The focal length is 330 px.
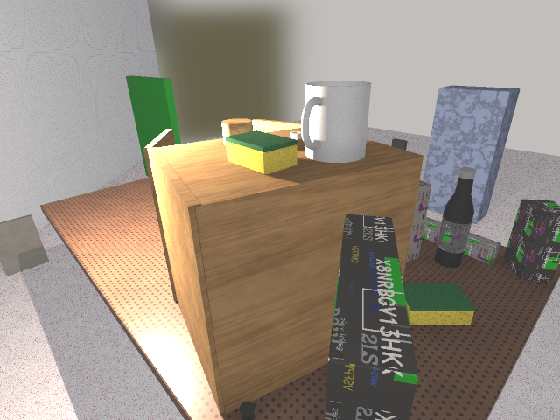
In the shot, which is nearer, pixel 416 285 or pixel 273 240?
pixel 273 240

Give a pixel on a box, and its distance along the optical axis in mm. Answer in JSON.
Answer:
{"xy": [535, 241], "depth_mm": 690}

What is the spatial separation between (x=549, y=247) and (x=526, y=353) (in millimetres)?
1090

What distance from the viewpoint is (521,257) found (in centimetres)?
73.0

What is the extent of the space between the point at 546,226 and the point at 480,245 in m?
0.143

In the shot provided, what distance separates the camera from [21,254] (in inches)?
82.56

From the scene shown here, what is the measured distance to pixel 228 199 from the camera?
1.156 feet

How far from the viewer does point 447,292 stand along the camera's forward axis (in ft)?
2.102

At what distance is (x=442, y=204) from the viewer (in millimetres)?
2689

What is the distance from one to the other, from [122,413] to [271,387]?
1084 mm

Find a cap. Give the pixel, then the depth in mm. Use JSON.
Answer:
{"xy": [247, 411], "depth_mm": 464}

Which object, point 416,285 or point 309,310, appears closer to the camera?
point 309,310

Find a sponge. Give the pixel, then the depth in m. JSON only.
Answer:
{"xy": [437, 304], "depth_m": 0.611}

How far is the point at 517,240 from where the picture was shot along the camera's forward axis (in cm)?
75.1

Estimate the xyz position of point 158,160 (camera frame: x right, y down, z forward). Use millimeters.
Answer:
(-177, -72, 486)

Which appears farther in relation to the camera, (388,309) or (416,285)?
(416,285)

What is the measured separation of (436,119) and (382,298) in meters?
2.627

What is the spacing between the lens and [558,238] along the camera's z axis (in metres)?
0.678

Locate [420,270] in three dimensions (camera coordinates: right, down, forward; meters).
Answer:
(0.325, 0.141, 0.773)

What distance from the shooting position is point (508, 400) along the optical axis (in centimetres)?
127.4
